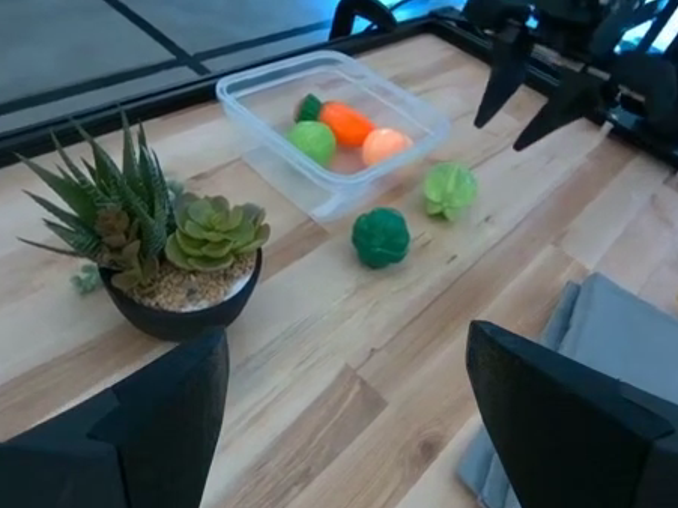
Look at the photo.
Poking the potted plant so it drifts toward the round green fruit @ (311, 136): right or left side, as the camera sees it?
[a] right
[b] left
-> [b]
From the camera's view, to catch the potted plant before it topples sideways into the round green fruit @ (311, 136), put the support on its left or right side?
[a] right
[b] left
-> [a]
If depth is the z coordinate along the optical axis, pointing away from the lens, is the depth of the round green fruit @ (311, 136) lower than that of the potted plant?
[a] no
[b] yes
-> [a]
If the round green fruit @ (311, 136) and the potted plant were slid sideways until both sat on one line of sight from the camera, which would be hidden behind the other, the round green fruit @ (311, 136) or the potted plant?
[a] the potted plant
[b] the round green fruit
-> [b]
